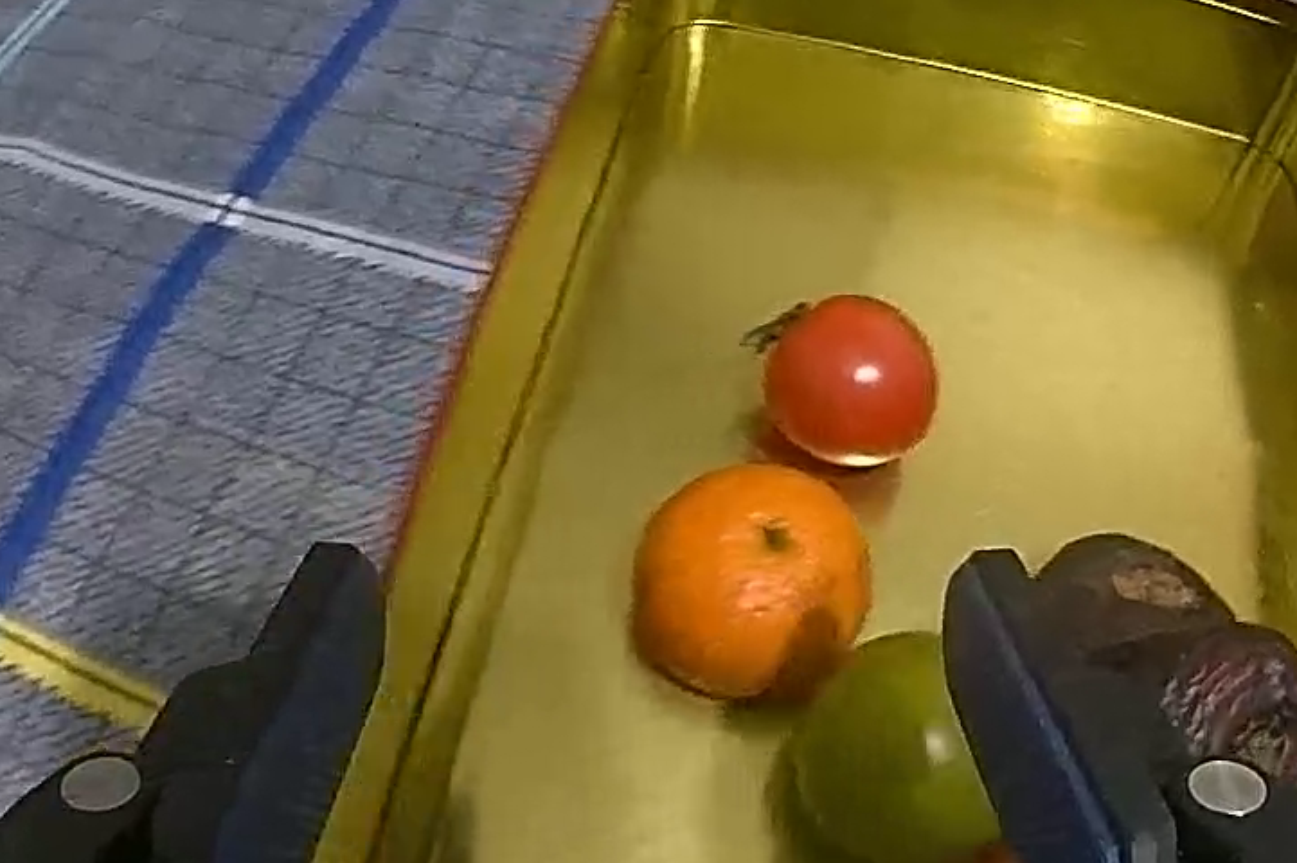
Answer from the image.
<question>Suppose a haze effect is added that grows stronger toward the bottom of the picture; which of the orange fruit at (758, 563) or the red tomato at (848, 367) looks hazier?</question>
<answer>the orange fruit</answer>
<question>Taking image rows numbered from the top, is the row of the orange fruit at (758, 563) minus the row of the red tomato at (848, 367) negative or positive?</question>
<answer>positive</answer>
